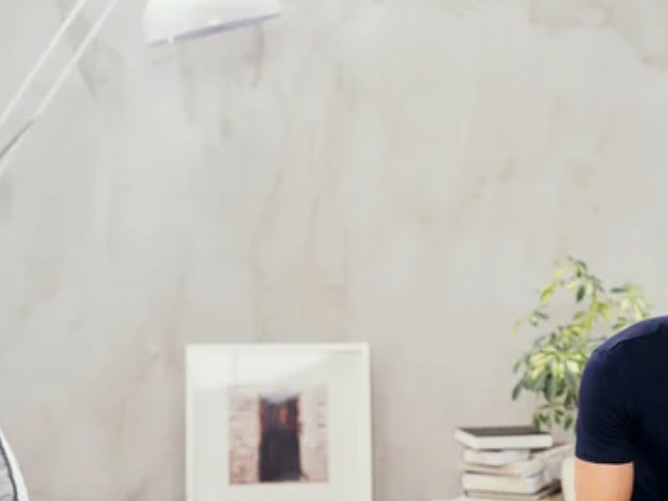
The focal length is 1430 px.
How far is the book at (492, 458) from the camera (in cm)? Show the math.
Edge pixels: (461, 457), (531, 458)
Physical span ~ 18.9 cm
Apparent span = sqrt((531 - 461)**2 + (458 - 457)**2) = 70 px
Distance = focal length * physical span / apparent span = 1430 * 18.9 / 70 = 386.1 cm
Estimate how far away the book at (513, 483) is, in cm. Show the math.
Edge pixels: (460, 480), (552, 482)
Physical span ~ 25.0 cm
Apparent span = sqrt((552 - 460)**2 + (482 - 480)**2) = 92 px
Distance = focal length * physical span / apparent span = 1430 * 25.0 / 92 = 388.6 cm
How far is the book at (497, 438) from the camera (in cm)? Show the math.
Edge pixels: (454, 437), (554, 438)
Physical span ~ 27.0 cm
Apparent span = sqrt((554 - 454)**2 + (438 - 437)**2) = 100 px
Distance = focal length * physical span / apparent span = 1430 * 27.0 / 100 = 386.1 cm
